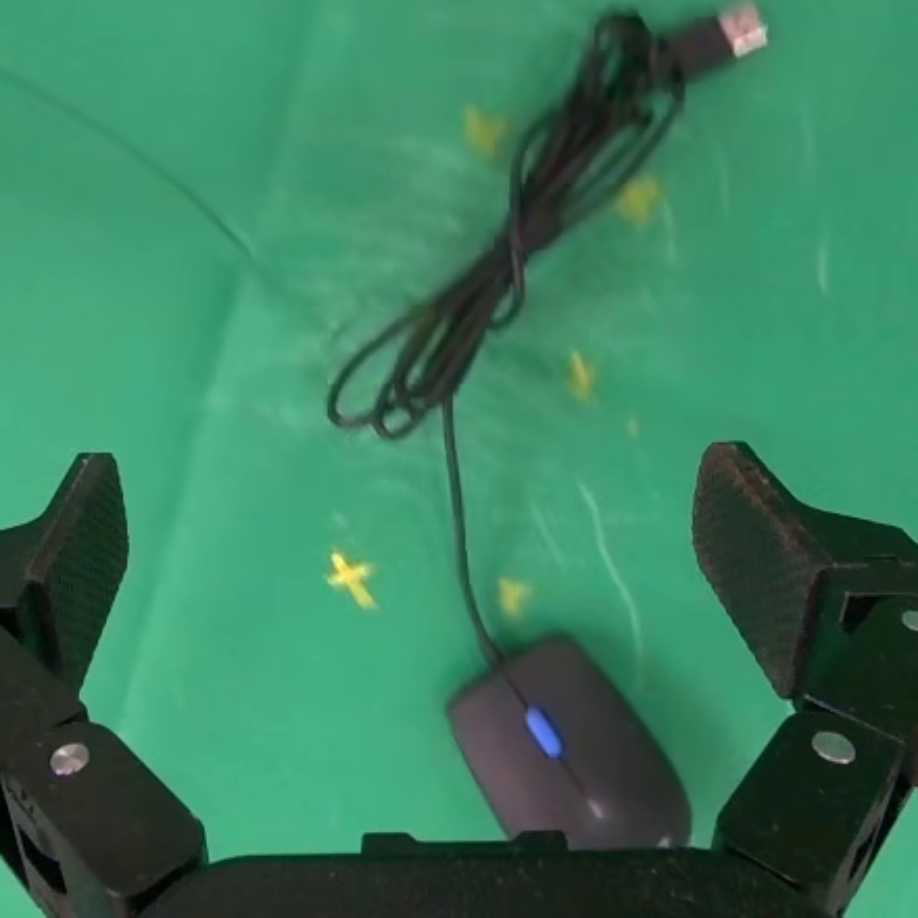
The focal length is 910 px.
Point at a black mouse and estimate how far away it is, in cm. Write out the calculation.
Position in the image: (568, 762)
Edges: (493, 807), (643, 725)
Apparent size = √((643 − 493)² + (807 − 725)²) = 171 px
Actual size ≈ 5.9 cm
Distance from the camera = focal length × actual size / apparent size = 910 × 5.9 / 171 = 31.4 cm
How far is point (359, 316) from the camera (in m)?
0.285
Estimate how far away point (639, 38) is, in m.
0.270
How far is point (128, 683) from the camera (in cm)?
30.3
